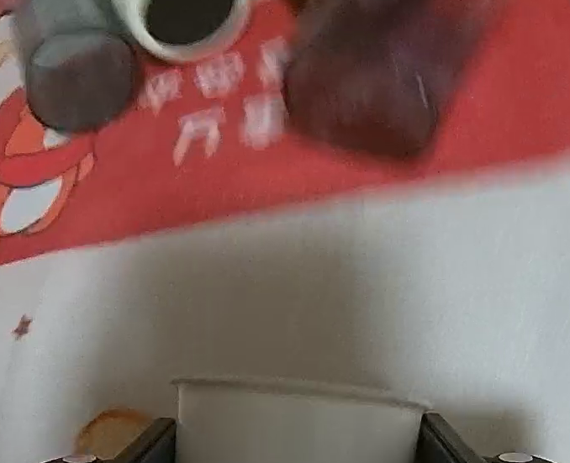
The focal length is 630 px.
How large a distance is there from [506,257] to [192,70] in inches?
8.23

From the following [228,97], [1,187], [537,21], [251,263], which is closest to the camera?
[251,263]

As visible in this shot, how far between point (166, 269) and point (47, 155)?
0.14 metres

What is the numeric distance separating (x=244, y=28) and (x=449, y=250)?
0.646ft

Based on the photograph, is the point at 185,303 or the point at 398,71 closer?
the point at 398,71

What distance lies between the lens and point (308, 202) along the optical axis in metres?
0.24

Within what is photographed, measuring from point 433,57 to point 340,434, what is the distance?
0.438ft

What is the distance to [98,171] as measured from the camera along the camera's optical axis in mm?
310

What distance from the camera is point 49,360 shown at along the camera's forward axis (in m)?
0.25

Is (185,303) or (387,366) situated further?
(185,303)

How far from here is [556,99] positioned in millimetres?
228

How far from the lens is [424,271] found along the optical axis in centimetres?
20.5

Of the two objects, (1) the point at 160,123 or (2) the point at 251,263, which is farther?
(1) the point at 160,123

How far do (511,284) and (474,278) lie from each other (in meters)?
0.01

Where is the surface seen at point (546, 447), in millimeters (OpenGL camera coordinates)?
(73, -59, -156)

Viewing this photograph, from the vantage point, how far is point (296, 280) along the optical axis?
22.3cm

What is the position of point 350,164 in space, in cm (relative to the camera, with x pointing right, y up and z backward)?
(2.6, 2.7, -24.7)

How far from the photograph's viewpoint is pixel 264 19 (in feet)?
1.11

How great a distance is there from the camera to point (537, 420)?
0.16m

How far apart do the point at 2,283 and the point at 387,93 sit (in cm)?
20.7

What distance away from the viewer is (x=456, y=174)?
0.737 feet

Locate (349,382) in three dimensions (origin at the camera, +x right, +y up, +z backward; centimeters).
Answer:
(2.0, -4.7, -19.1)

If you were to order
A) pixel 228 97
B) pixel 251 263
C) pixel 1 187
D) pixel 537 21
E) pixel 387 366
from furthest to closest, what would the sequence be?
1. pixel 1 187
2. pixel 228 97
3. pixel 537 21
4. pixel 251 263
5. pixel 387 366
